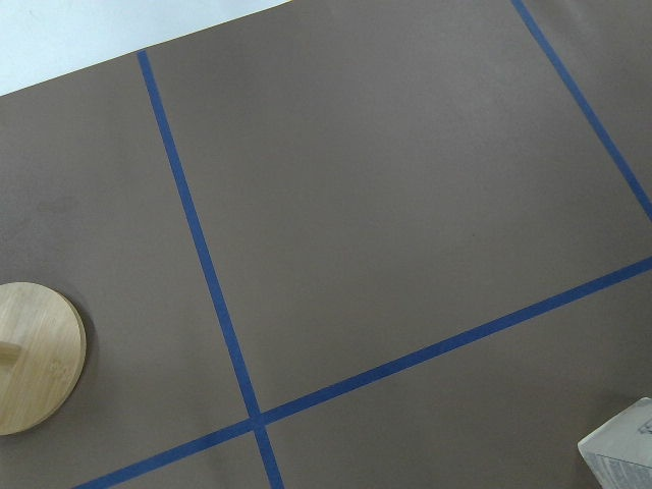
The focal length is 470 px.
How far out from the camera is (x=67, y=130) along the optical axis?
481mm

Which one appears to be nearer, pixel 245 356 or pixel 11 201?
pixel 245 356

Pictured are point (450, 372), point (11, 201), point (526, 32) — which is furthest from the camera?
point (526, 32)

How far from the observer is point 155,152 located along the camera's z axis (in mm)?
472

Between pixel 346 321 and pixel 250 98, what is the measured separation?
0.249 meters

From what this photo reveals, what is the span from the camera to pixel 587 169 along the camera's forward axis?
45.3 centimetres

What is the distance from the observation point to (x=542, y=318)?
1.354 feet

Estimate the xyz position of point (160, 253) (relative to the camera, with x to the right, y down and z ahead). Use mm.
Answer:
(-154, 5, 440)

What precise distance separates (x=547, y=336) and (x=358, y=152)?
240mm

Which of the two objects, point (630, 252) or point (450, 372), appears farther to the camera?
point (630, 252)

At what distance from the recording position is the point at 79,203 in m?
0.457

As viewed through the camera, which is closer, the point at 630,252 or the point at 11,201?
the point at 630,252

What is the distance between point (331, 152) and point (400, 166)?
6.9 cm

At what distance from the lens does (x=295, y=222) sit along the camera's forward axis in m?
0.445

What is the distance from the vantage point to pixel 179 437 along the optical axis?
0.392 m

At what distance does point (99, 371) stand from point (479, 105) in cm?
43.6

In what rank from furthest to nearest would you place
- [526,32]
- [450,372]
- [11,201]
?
[526,32]
[11,201]
[450,372]

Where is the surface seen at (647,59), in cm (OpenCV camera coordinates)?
(33.3, -19.5, 48.9)

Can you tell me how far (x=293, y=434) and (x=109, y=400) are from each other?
0.159m

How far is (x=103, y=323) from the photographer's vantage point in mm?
422

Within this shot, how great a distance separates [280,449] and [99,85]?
0.407 m

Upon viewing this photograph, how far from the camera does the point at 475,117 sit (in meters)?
0.473

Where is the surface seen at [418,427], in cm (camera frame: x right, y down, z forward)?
(7.5, 14.8, 38.9)
